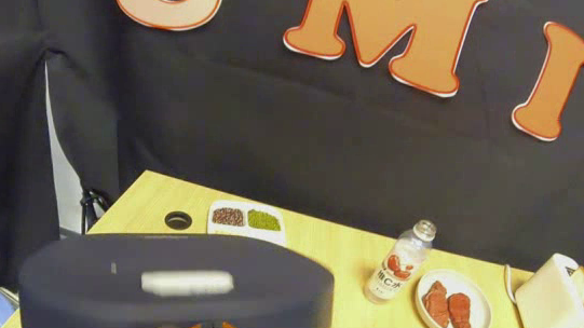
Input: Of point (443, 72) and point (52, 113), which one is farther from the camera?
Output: Point (52, 113).
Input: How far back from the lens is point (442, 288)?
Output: 63.6 centimetres.
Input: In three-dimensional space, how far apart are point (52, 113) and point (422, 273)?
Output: 107.1 centimetres.
